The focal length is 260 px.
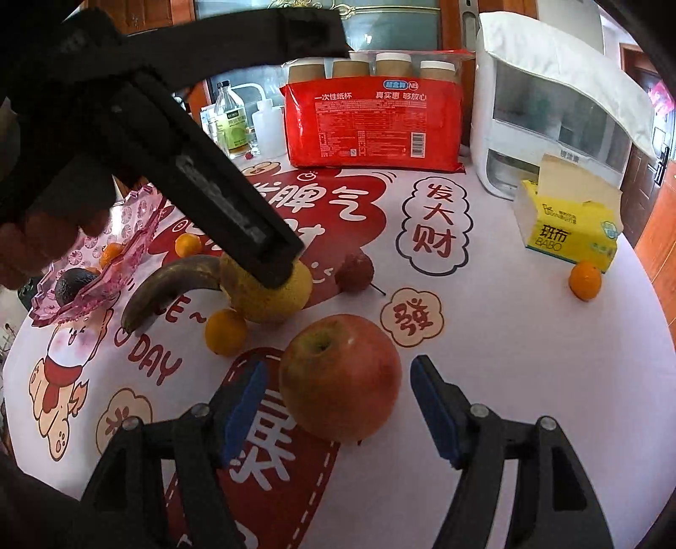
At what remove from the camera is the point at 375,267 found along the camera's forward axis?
23.4 centimetres

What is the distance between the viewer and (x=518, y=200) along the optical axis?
10.63 inches

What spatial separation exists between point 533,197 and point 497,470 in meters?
0.29

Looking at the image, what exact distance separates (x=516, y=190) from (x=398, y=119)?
19.8 centimetres

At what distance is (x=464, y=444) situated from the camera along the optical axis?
0.06 metres

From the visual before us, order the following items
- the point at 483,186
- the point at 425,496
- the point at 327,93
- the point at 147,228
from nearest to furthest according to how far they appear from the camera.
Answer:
the point at 425,496, the point at 147,228, the point at 327,93, the point at 483,186

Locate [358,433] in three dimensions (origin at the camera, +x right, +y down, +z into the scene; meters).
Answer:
(0.010, 0.071, 0.115)

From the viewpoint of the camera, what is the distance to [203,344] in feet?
0.63

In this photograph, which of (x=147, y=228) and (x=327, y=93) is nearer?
(x=147, y=228)

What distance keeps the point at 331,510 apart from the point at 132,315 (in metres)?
0.24

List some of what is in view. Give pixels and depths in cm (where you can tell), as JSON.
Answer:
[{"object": "lone mandarin", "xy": [585, 280]}, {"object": "yellow tissue box", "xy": [571, 224]}, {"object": "small dark red fruit", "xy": [355, 273], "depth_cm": 20.0}, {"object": "big red apple", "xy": [340, 376], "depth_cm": 10.9}, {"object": "white appliance", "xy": [549, 114]}, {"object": "pear", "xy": [271, 292]}]

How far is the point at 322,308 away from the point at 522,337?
168mm

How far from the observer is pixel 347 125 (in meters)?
0.33

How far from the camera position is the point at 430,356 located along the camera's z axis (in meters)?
0.17

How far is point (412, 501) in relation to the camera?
10.8cm

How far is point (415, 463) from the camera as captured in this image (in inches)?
4.88

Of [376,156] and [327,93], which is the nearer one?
[327,93]

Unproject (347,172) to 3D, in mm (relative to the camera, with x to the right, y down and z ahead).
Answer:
(14, -188, 382)
